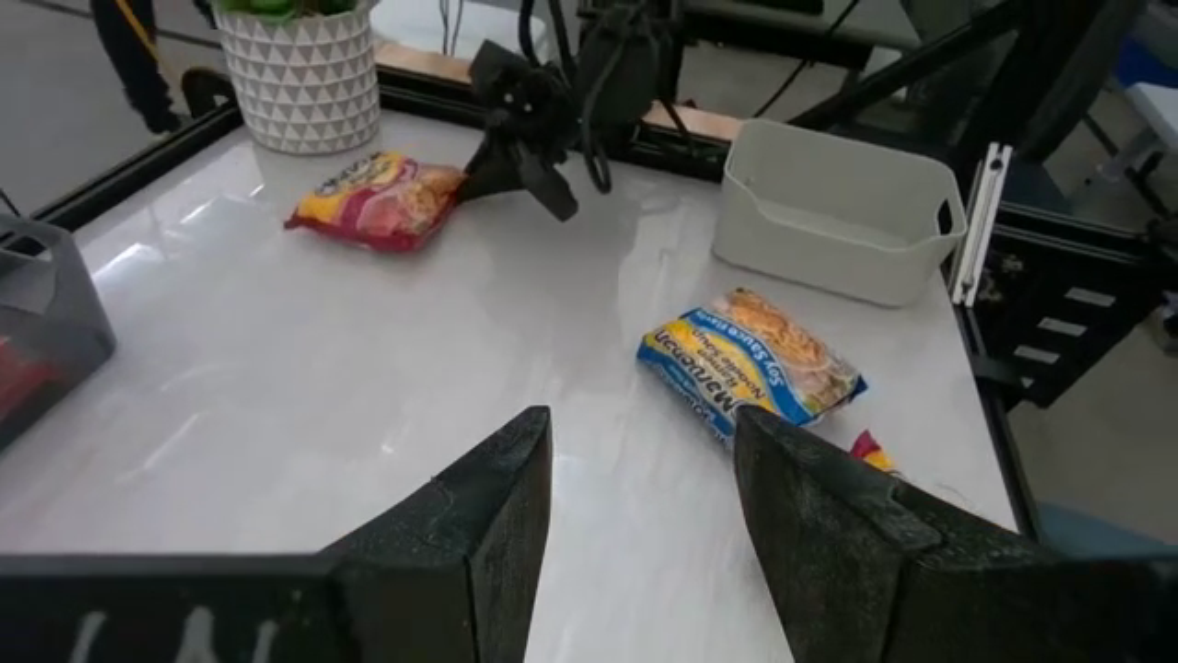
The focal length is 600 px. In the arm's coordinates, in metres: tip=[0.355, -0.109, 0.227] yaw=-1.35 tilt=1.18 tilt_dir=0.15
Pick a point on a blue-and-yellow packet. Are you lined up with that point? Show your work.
Blue-and-yellow packet: at (733, 356)
Where the gripper would land, going straight down: below the image
Error right in the image ≈ 0.114 m
Error up in the image ≈ 0.224 m
Image right, in the arm's axes = (cos(yaw), sin(yaw)) = (cos(-1.35), sin(-1.35)) = (0.219, -0.976)
Image up, in the arm's axes = (-sin(yaw), cos(yaw)) = (0.976, 0.219)
Move = error right × image right + error up × image up = 0.114 × (0.219, -0.976) + 0.224 × (0.976, 0.219) = (0.244, -0.062) m
New position = tip + move = (0.355, -0.109) + (0.244, -0.062) = (0.599, -0.171) m
Length of the move = √(0.244² + (-0.062)²) = 0.252 m
Lined up (within 0.02 m)? 0.252 ≥ 0.02, so no
